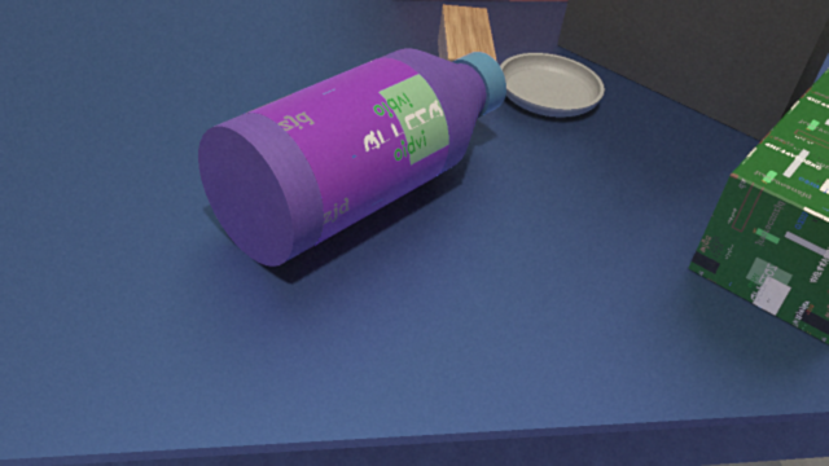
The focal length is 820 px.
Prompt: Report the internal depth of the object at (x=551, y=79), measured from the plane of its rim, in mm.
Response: 7

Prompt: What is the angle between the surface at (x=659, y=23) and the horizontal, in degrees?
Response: 90

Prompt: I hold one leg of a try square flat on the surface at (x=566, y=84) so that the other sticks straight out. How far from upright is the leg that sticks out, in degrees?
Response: 0

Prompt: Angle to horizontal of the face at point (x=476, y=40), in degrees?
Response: 0

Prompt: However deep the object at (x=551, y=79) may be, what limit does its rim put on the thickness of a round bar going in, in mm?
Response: 55

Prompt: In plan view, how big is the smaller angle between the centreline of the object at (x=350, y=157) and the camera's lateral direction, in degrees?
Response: 47

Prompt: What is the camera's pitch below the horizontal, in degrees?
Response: 41

